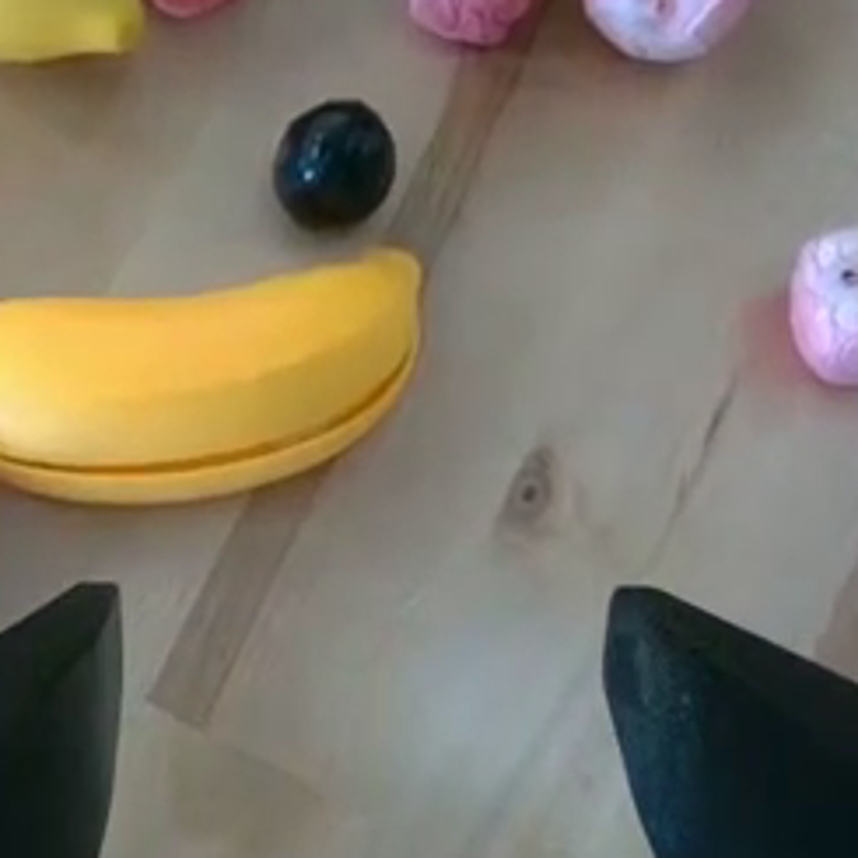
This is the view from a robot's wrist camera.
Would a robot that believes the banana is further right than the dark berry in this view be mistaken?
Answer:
yes
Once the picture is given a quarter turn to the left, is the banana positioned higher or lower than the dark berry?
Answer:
lower
